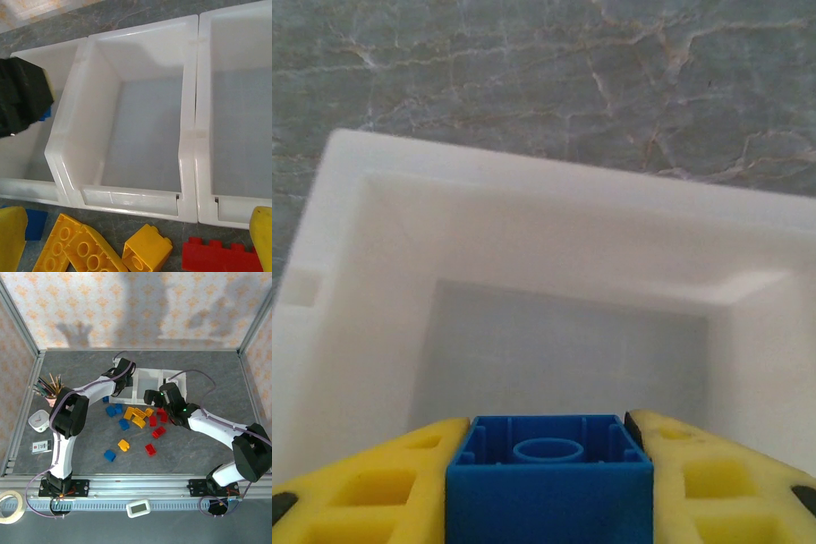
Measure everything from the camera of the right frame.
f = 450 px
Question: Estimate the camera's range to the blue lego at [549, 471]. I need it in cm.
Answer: 6 cm

